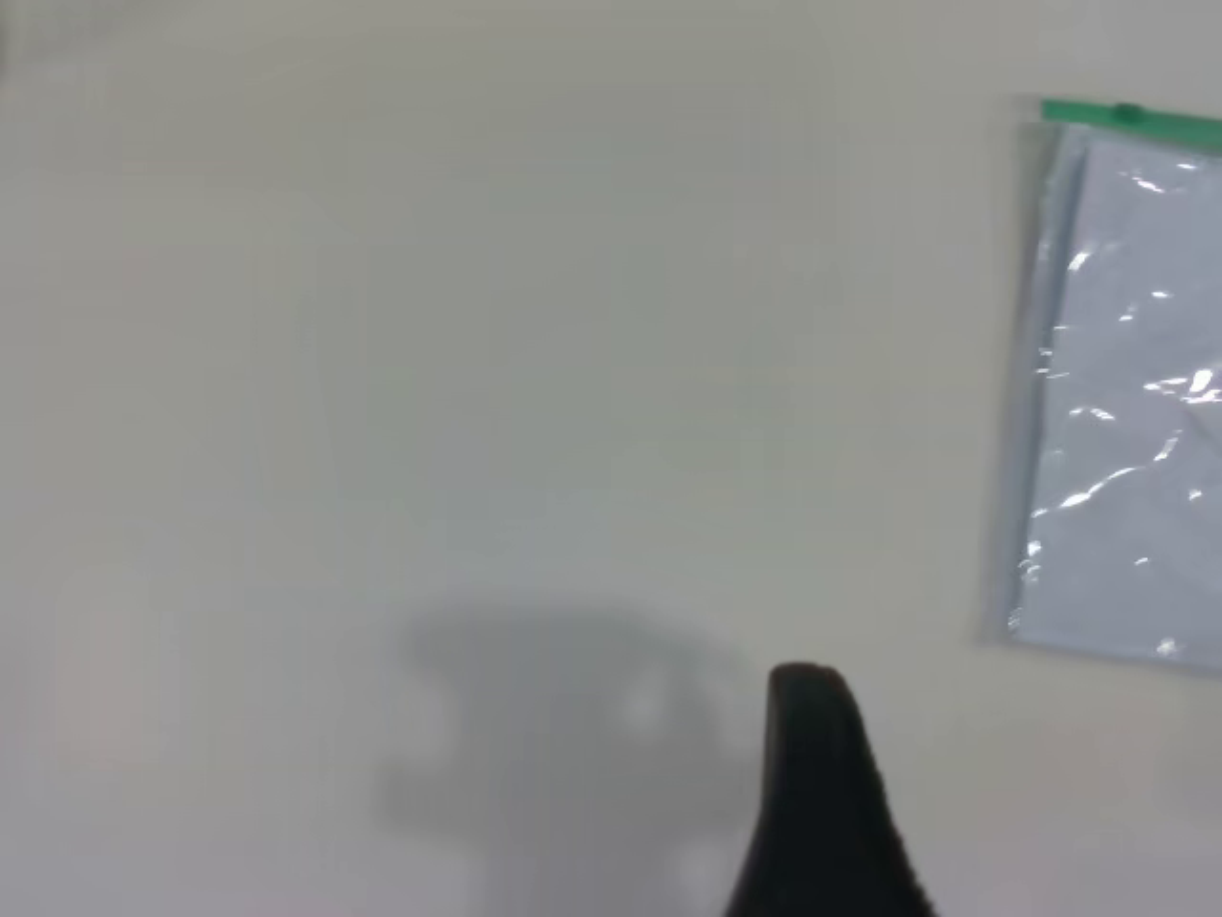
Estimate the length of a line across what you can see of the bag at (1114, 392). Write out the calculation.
Actual size ≈ 24.2 cm
Opposite edges: (1114, 107), (1114, 654)
Apparent size = 654 - 107 = 547 px
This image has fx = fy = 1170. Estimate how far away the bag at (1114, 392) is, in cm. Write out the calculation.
Distance = focal length * actual size / apparent size = 1170 * 24.2 / 547 = 51.8 cm
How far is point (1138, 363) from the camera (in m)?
0.513
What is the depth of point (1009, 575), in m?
0.498
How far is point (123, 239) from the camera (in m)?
0.529
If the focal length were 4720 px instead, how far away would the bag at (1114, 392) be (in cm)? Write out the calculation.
Distance = focal length * actual size / apparent size = 4720 * 24.2 / 547 = 208.8 cm
